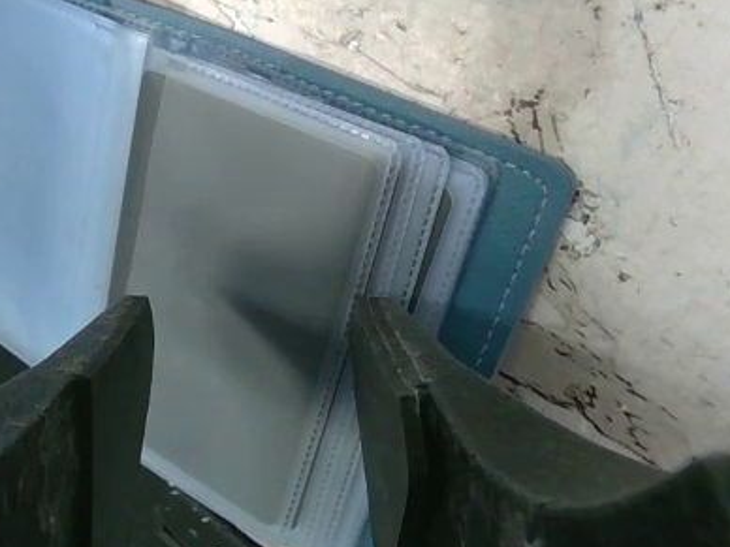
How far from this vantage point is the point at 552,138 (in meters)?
0.14

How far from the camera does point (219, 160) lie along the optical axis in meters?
0.16

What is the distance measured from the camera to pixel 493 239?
5.70 inches

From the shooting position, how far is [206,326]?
17.2cm

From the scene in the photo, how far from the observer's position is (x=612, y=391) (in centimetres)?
14.9

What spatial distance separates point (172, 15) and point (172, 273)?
5.4 cm

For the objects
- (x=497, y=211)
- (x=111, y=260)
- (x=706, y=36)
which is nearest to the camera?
(x=706, y=36)

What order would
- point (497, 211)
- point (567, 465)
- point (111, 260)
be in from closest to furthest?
point (567, 465) → point (497, 211) → point (111, 260)

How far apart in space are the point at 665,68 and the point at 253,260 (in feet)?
0.27

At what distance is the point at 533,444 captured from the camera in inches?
3.26

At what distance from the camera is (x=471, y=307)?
15.0 cm

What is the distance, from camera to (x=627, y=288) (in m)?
0.14

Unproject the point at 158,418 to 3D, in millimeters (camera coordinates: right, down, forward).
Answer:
(-47, 33, 184)

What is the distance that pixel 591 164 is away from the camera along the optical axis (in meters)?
0.14

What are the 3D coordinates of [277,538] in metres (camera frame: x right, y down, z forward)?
(-0.020, 0.058, 0.181)

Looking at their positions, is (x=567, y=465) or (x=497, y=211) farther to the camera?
(x=497, y=211)

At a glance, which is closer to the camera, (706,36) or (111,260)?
(706,36)

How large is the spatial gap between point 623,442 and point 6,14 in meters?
0.15

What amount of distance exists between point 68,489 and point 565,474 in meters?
0.05

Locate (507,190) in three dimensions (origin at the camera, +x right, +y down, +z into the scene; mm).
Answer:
(24, -14, 141)

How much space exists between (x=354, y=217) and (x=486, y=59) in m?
0.04

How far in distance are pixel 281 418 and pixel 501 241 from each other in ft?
0.20
